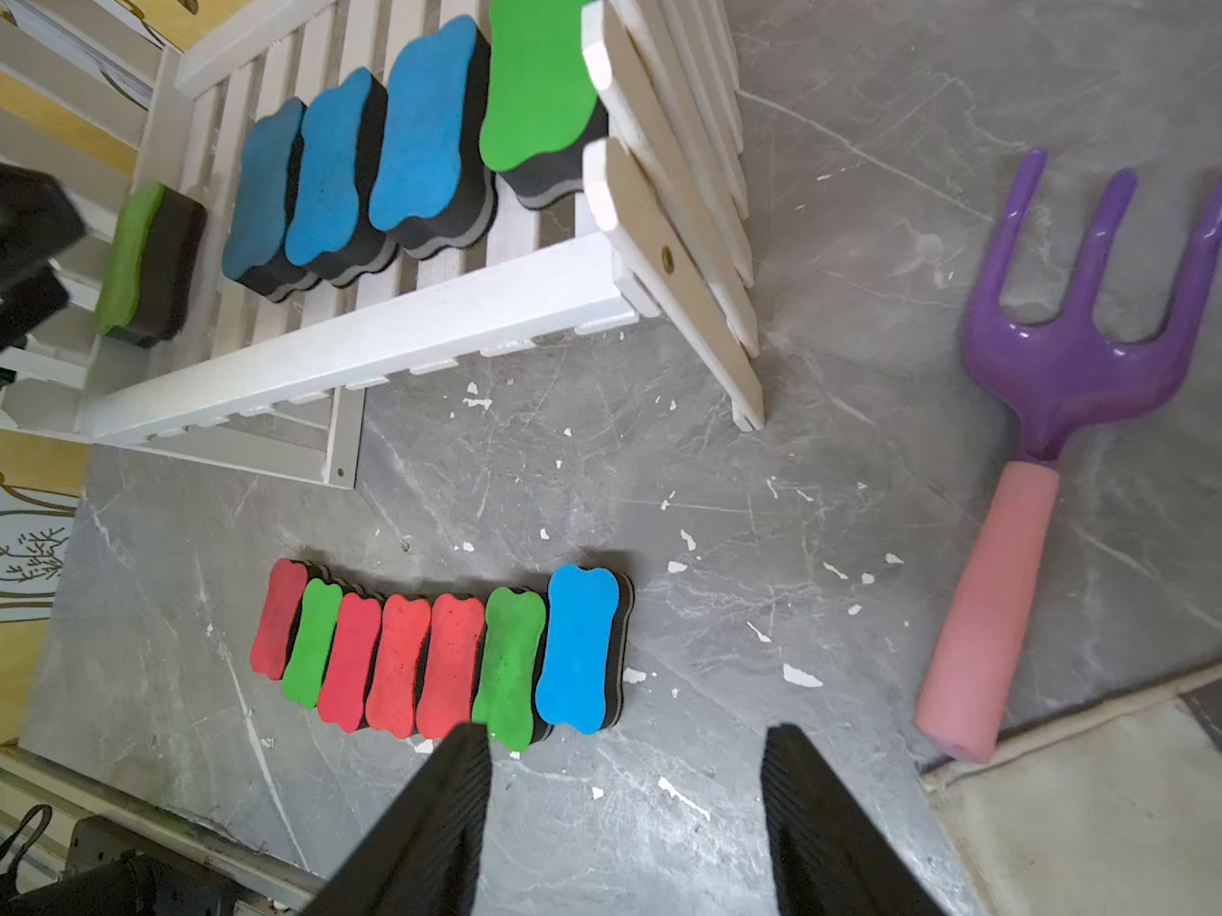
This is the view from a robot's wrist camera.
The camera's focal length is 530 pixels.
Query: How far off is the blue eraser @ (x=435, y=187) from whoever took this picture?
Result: 166 millimeters
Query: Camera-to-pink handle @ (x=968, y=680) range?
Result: 189 millimeters
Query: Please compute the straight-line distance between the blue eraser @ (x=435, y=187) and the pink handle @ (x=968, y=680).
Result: 239 millimeters
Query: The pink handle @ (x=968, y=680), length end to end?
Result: 103 millimeters
